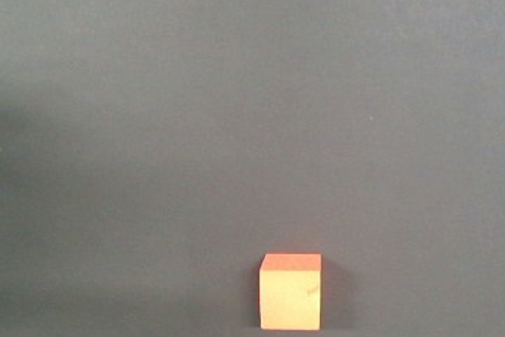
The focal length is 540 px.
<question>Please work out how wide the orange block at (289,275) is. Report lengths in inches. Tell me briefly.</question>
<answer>The real-world width of the orange block at (289,275) is close to 2.4 in.</answer>
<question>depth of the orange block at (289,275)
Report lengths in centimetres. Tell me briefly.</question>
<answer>The orange block at (289,275) has a depth from the camera of 54.3 cm.</answer>
